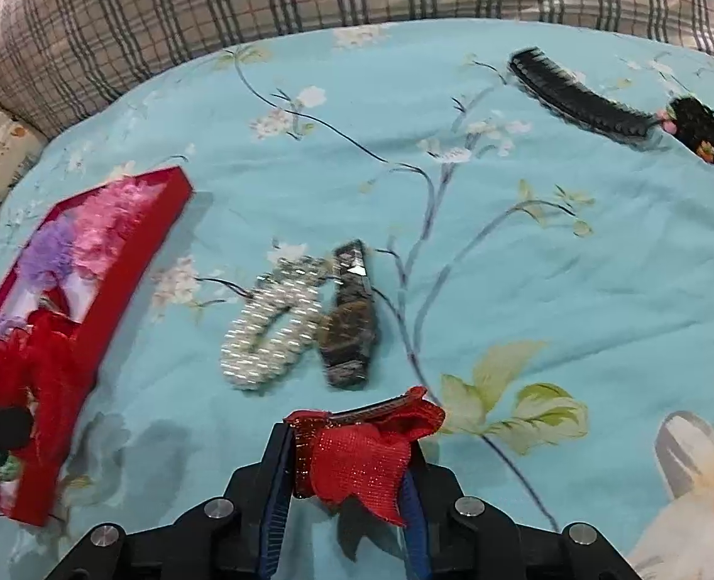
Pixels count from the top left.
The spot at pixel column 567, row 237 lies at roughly 0.167 meters from the camera.
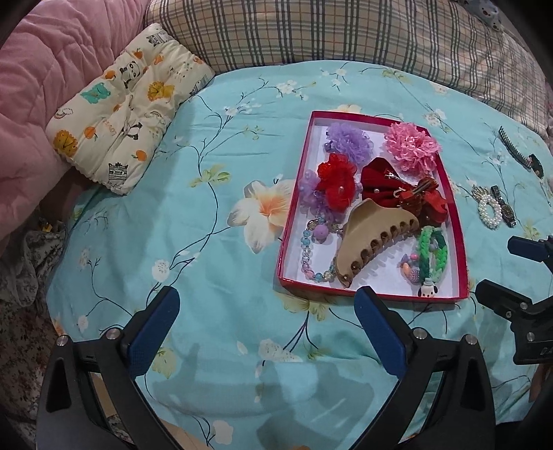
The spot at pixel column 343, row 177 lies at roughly 0.215 meters from the camera.
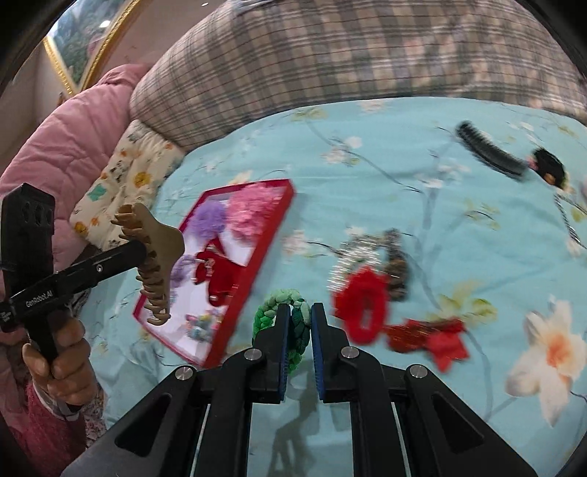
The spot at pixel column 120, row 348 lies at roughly 0.297 meters from the camera.
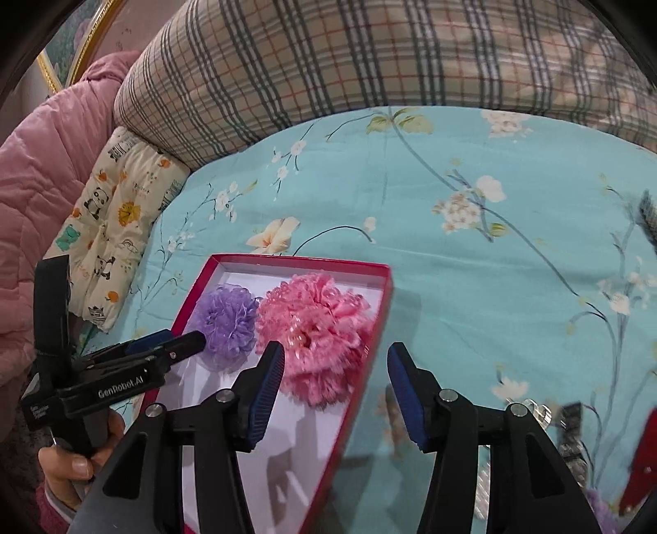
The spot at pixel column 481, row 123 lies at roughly 0.213 meters from the camera.
